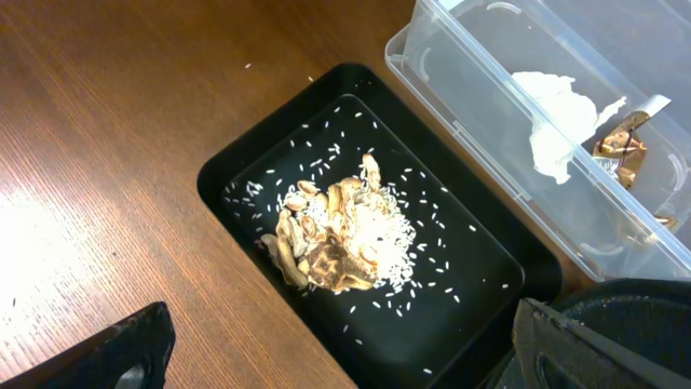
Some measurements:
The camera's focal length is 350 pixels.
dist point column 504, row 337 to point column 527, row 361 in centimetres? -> 24.6 cm
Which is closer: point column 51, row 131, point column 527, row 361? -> point column 527, row 361
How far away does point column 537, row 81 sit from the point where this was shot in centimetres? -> 34.0 cm
